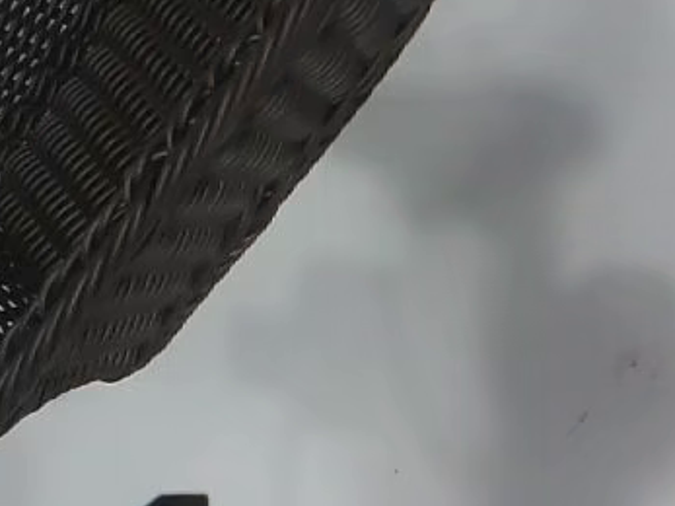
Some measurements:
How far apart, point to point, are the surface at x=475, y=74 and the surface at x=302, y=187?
7.8 cm.
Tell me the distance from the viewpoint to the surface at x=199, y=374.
38.5 cm.
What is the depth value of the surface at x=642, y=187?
31.2 cm.
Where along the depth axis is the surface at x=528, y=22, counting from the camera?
34.5 cm.
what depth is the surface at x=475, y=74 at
35.0 cm.
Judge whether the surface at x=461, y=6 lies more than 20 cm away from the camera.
Yes.
